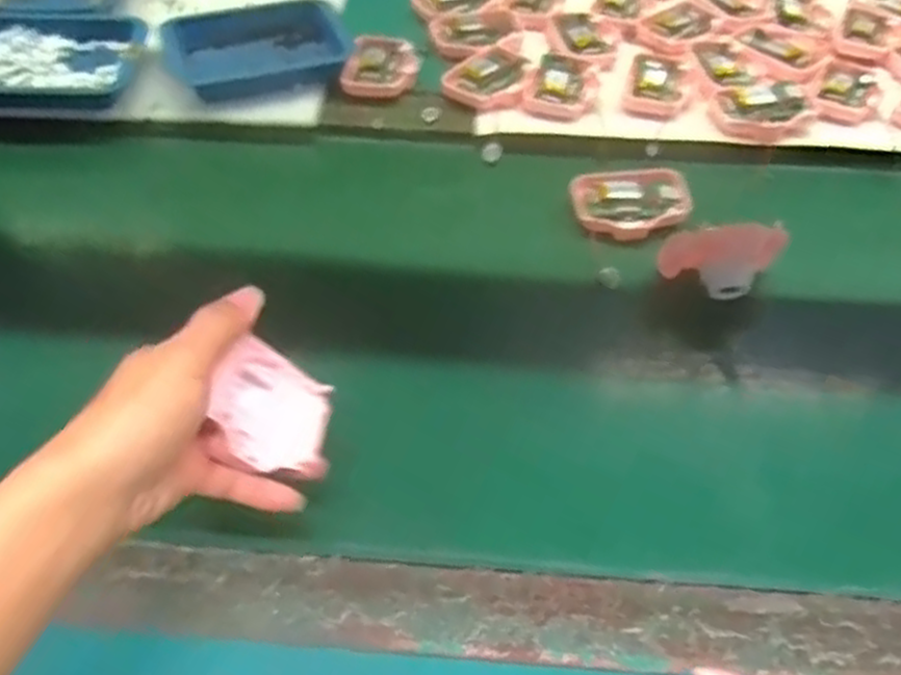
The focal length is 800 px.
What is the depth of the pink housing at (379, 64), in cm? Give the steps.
Edges: (342, 68), (420, 68)
True span ~ 6.9 cm
Apparent span = 420 - 342 = 78 px
Depth = focal length * true span / apparent span = 800 * 6.9 / 78 = 70.8 cm
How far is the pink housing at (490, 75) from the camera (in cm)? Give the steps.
Edges: (440, 79), (527, 79)
True span ~ 7.5 cm
Apparent span = 527 - 440 = 87 px
Depth = focal length * true span / apparent span = 800 * 7.5 / 87 = 69.0 cm
